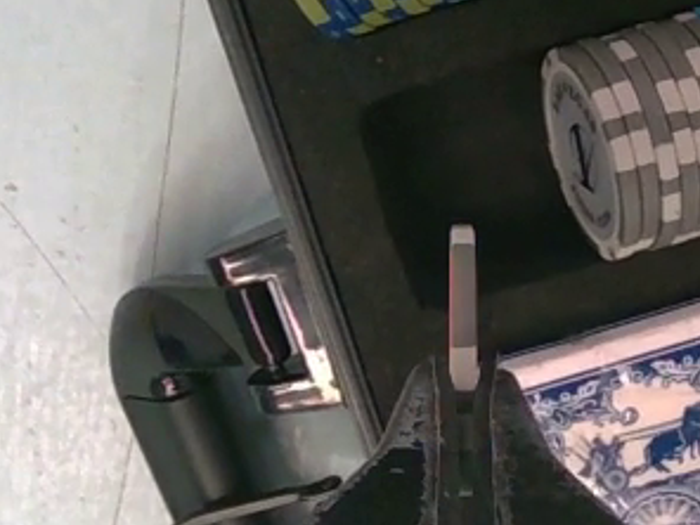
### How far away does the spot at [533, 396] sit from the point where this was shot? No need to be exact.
19 centimeters.

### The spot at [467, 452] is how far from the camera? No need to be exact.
11 centimeters.

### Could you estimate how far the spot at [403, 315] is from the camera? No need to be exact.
19 centimeters.

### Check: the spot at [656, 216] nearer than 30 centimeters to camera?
Yep.

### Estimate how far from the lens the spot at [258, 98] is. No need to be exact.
18 centimeters.

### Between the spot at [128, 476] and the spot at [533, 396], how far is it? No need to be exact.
12 centimeters.

